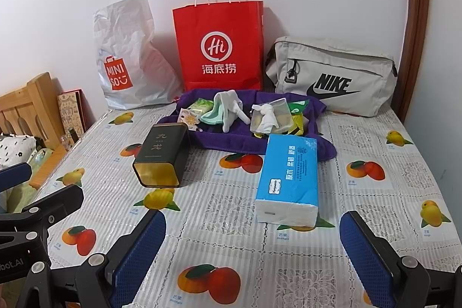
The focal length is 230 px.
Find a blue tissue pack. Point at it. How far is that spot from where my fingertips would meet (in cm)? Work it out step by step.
Where the fingertips would meet: at (255, 212), depth ≈ 12.9 cm
Blue tissue pack: at (286, 192), depth ≈ 31.2 cm
Ahead = object depth − fingertip depth = 31.2 − 12.9 = 18.3 cm
Right of the fingertips ≈ 4.5 cm
Down from the fingertips ≈ 2.4 cm
Total distance = √(ahead² + right² + down²) = √(18.3² + 4.5² + 2.4²) = 19.0 cm
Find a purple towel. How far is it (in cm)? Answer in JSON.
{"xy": [239, 139], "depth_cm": 45.2}
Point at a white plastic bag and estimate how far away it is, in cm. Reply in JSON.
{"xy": [136, 76], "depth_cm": 54.4}
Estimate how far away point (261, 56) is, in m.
0.604
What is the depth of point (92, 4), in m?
0.572
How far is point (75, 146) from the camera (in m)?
0.505
